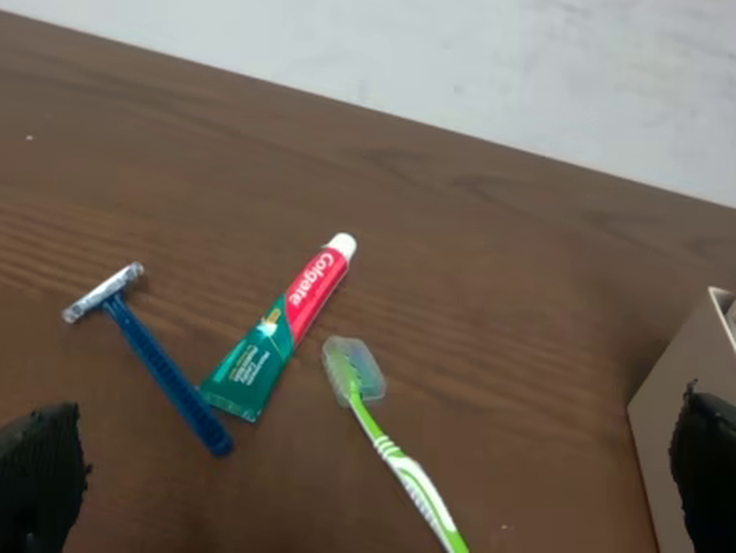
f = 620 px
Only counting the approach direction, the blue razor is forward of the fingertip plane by 201 mm.
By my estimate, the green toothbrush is 313 mm from the camera.
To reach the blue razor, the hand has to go left.
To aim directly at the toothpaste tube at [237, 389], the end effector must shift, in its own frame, down.
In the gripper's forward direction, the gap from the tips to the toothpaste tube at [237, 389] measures 154 mm.
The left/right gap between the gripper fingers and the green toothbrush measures 5 mm left.
